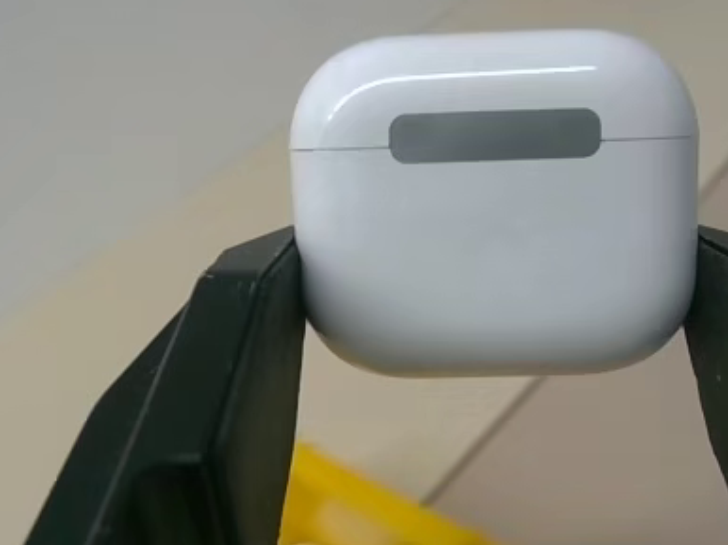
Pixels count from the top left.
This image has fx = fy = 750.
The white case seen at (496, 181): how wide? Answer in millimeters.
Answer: 48 mm
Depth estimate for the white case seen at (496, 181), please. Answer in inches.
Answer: The white case seen at (496, 181) sits about 3.4 in away.
